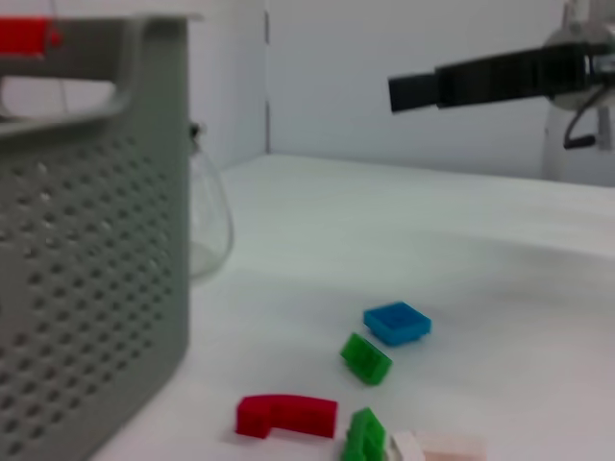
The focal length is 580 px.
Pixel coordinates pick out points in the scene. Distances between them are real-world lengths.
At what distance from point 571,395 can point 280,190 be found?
0.448 metres

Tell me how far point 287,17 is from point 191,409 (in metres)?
0.664

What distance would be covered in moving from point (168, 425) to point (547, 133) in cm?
65.1

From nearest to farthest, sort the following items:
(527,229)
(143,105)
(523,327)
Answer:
(143,105) → (523,327) → (527,229)

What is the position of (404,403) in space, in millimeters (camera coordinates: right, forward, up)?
(55, 313, -90)

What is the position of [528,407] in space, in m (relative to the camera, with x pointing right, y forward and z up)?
(0.120, 0.311, -0.091)

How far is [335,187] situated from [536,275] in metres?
0.304

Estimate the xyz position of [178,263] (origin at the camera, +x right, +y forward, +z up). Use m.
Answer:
(-0.065, 0.307, -0.015)

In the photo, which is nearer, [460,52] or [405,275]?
[405,275]

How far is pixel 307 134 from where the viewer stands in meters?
0.883

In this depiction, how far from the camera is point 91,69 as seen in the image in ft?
1.142

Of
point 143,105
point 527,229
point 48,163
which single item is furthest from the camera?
point 527,229

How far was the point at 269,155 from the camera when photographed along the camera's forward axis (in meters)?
0.899

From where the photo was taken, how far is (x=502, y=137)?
78.7 centimetres

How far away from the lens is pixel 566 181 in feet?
2.550

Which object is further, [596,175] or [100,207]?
[596,175]

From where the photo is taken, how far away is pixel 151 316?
0.953 feet

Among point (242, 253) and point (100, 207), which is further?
point (242, 253)

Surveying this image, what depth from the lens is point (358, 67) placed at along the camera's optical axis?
823mm

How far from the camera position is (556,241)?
547 mm

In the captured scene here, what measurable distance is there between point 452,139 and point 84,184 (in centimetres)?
65.7

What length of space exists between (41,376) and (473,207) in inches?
20.26

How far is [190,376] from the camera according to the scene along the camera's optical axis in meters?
0.336
